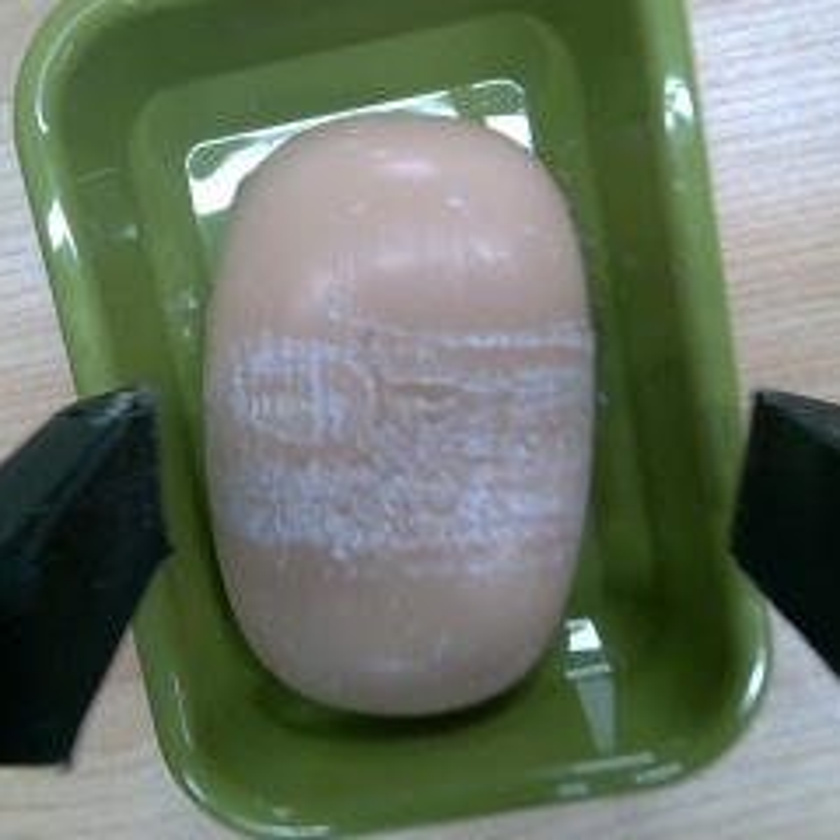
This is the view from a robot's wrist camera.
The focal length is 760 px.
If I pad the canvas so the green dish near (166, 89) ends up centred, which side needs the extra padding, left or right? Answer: Left.
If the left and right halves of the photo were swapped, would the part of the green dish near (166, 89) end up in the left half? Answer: No.
